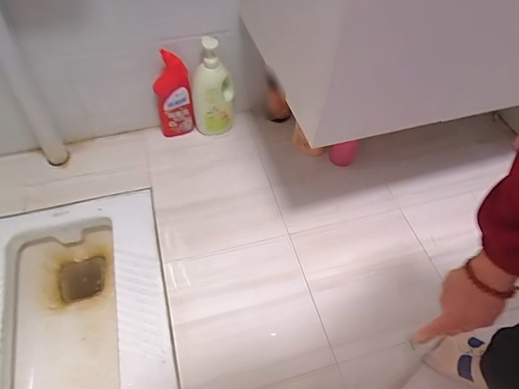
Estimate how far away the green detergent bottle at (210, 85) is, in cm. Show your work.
Opposite edges: (212, 37), (212, 135)
Physical size ≈ 25.2 cm
Size in the image = 135 - 37 = 98 px
Focal length ≈ 370 px
Distance from the camera = focal length * physical size / size in the image = 370 * 25.2 / 98 = 95.1 cm
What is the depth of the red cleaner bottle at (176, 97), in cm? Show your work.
Opposite edges: (164, 48), (178, 135)
Physical size ≈ 22.9 cm
Size in the image = sqrt((178 - 164)^2 + (135 - 48)^2) = 88 px
Distance from the camera = focal length * physical size / size in the image = 370 * 22.9 / 88 = 96.3 cm
